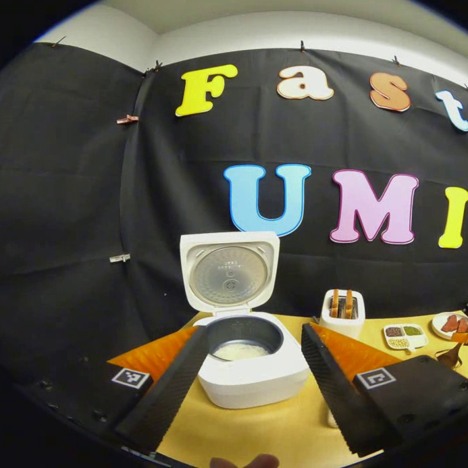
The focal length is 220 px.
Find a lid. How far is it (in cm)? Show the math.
Position in the image: (231, 257)
Edges: (182, 274), (276, 269)
Apparent span = √((276 - 182)² + (274 - 269)²) = 94 px
Real span ≈ 23.7 cm
Depth = focal length × real span / apparent span = 220 × 23.7 / 94 = 55.5 cm
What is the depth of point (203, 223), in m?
0.868
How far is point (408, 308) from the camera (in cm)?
71.5
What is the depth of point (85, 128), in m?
0.600
